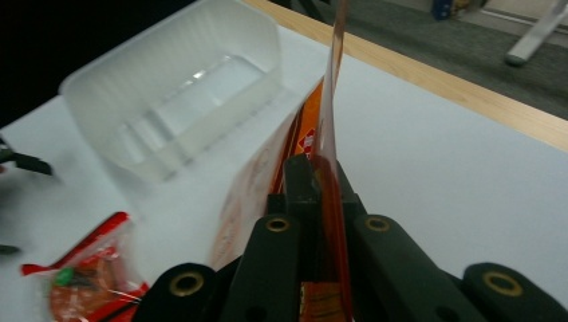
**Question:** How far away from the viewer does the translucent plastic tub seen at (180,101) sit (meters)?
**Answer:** Depth: 0.416 meters.

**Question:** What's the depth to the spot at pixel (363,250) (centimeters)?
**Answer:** The depth is 6.5 centimeters.

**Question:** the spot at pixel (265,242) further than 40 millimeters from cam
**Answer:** yes

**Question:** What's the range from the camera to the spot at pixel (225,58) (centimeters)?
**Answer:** I'd say 44.5 centimeters.

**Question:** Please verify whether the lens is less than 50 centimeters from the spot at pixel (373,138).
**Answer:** yes

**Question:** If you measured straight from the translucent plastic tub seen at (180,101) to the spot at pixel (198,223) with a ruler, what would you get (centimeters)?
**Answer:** Straight line: 19.4 centimeters.

